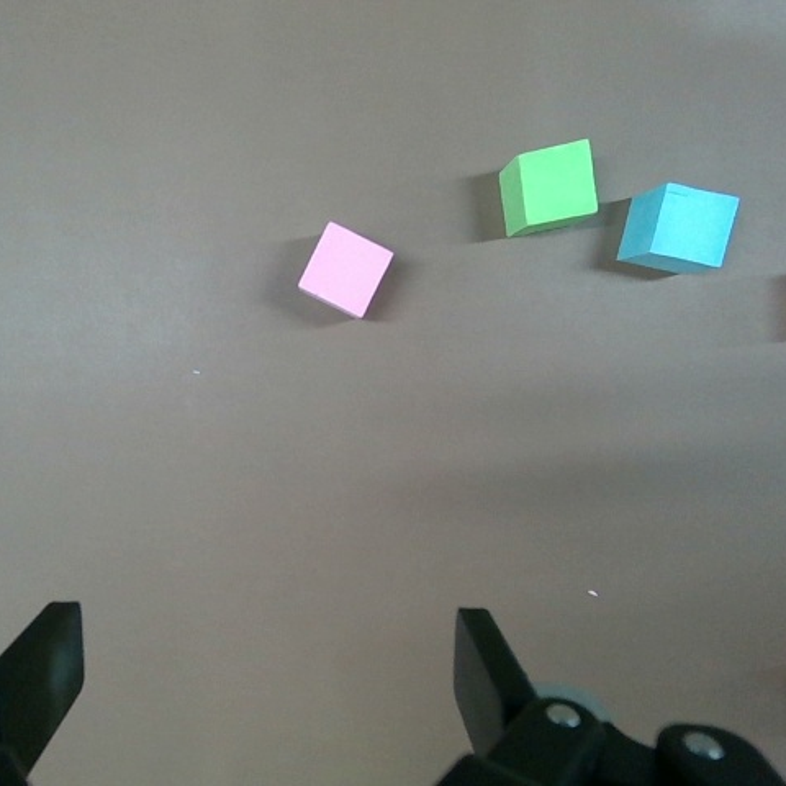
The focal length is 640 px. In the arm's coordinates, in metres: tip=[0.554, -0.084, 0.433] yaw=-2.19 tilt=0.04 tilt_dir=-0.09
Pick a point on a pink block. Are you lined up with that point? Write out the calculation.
Pink block: at (346, 269)
Where the gripper would land: (308, 439)
Error right in the picture ≈ 0.036 m
Error up in the picture ≈ 0.150 m
Picture right, in the arm's axes = (cos(yaw), sin(yaw)) = (cos(-2.19), sin(-2.19)) = (-0.580, -0.814)
Picture up, in the arm's axes = (-sin(yaw), cos(yaw)) = (0.814, -0.580)
Move = error right × picture right + error up × picture up = 0.036 × (-0.580, -0.814) + 0.150 × (0.814, -0.580) = (0.101, -0.116) m
Goal = tip + move = (0.554, -0.084) + (0.101, -0.116) = (0.655, -0.200) m
Distance to move = √(0.101² + (-0.116)²) = 0.154 m
Lined up (within 0.02 m)? 0.154 ≥ 0.02, so no
